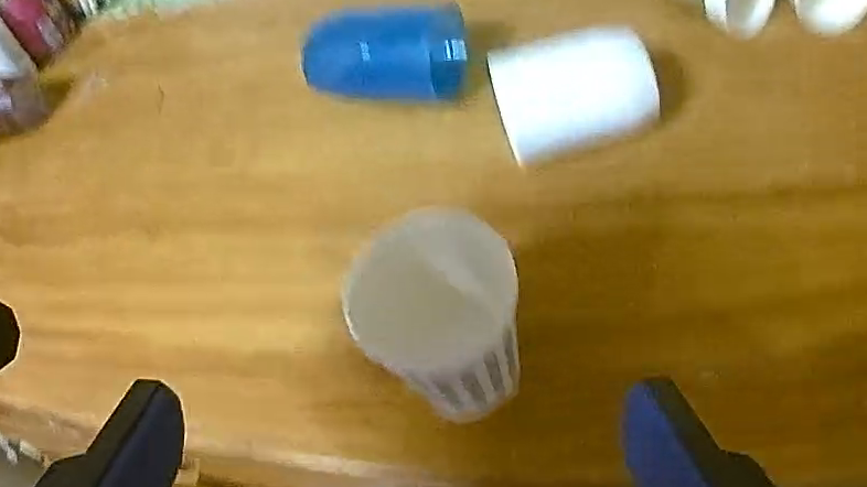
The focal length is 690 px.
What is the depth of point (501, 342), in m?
0.263
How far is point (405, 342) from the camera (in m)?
0.265
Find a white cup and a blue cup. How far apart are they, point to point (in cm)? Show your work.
White cup: at (575, 92), depth ~ 37.5 cm
Blue cup: at (385, 53), depth ~ 43.3 cm
Difference across the image ~ 11.4 cm
Depth difference = 43.3 - 37.5 = 5.8 cm
Total distance = sqrt(difference across the image**2 + depth difference**2) = sqrt(11.4**2 + 5.8**2) = 12.8 cm
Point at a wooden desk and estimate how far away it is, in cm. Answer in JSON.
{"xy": [782, 266], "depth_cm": 31.8}
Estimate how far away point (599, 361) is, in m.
0.320
